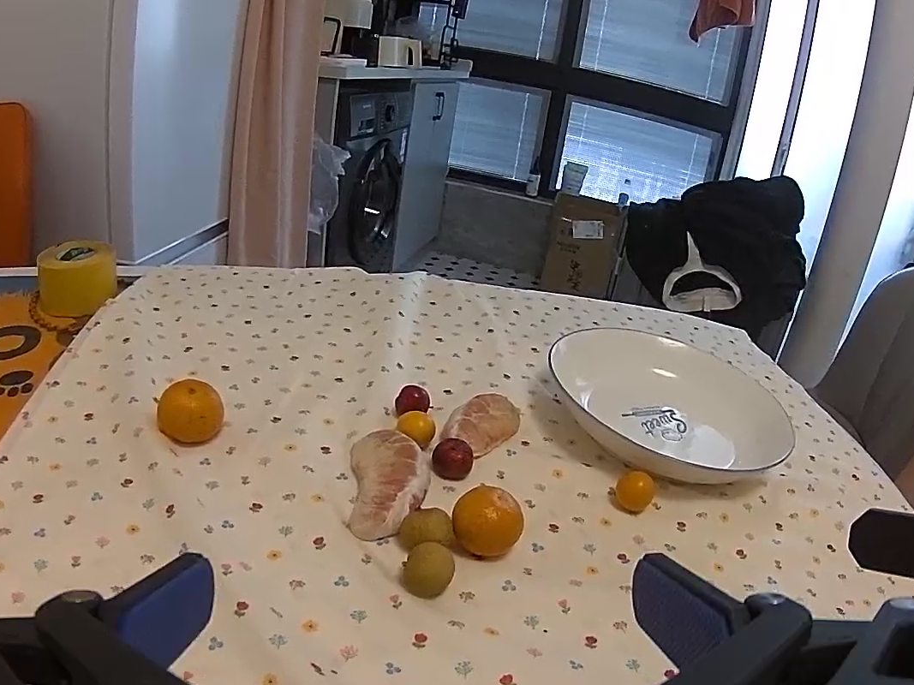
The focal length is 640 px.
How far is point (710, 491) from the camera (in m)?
0.422
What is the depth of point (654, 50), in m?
2.429
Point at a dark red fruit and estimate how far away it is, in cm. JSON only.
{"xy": [454, 455], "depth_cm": 39.8}
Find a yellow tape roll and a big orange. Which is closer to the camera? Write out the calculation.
Yellow tape roll: pixel (78, 274), depth ≈ 51.2 cm
Big orange: pixel (192, 405), depth ≈ 38.1 cm
Comparison: 38.1 < 51.2
Closer to the camera: big orange
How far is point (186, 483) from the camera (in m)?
0.348
